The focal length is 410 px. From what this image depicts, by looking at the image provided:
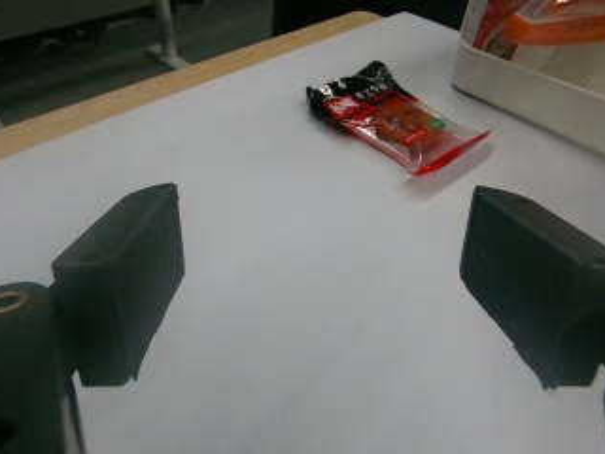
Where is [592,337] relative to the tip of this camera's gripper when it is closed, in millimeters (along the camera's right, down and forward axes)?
(49, 25, -33)

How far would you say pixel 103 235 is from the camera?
78 millimetres

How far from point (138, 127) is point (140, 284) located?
0.316 m

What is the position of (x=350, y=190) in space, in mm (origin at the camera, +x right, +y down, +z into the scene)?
(38, -29, 325)

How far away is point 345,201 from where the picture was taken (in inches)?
12.40

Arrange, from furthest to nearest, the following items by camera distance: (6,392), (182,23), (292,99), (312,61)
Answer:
(182,23) → (312,61) → (292,99) → (6,392)

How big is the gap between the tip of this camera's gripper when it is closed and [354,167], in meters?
0.244

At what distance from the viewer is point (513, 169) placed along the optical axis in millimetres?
361

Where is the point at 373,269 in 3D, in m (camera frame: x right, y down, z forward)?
(0.047, 0.028, 0.270)

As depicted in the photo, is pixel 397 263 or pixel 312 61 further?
pixel 312 61

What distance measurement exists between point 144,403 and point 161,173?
17.9 cm

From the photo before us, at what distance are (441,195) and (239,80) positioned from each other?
0.242 meters

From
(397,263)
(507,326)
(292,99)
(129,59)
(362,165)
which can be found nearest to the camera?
(507,326)

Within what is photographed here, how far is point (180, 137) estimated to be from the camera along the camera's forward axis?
35.3 cm

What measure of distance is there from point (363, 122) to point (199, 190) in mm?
160

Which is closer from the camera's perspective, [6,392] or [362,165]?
[6,392]

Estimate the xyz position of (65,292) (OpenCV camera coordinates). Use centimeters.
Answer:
(-4.1, 1.1, 7.0)

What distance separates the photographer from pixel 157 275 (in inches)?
3.46

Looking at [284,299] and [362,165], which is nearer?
[284,299]

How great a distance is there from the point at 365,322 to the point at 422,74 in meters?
0.345

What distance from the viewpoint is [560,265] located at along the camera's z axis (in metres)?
0.076

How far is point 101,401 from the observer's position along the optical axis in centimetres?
19.8

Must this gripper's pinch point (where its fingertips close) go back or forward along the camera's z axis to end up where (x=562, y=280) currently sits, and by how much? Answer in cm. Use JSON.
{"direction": "back", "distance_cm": 3.2}

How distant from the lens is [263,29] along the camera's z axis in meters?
2.144

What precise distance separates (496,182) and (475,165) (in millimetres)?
25

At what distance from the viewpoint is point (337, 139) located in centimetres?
37.2

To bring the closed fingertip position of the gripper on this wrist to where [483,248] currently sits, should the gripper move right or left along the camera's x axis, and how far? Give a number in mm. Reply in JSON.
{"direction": "right", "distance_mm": 39}
